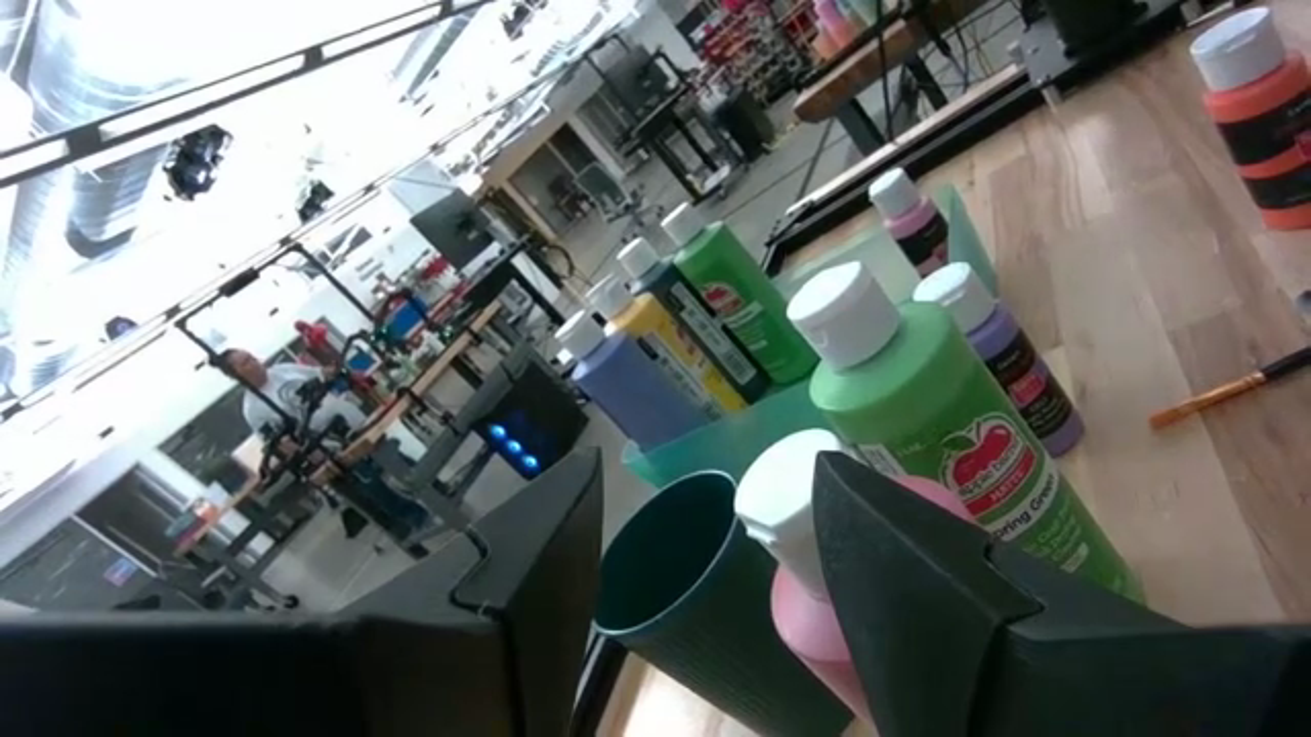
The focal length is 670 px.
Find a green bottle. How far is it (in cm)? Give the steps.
Location: (711, 258)
Edges: (716, 312), (762, 274)
Span in the image = √((762 - 716)² + (312 - 274)²) = 60 px
Real span ≈ 4.6 cm
Distance from the camera = focal length × real span / span in the image = 670 × 4.6 / 60 = 51.4 cm
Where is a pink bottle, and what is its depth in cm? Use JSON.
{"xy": [771, 502], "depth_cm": 13.1}
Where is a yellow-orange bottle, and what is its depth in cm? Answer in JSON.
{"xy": [636, 316], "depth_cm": 47.9}
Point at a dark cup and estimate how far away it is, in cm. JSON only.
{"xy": [752, 674], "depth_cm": 24.9}
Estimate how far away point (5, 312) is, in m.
3.163
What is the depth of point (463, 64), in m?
4.589
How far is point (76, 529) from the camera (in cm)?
330.1
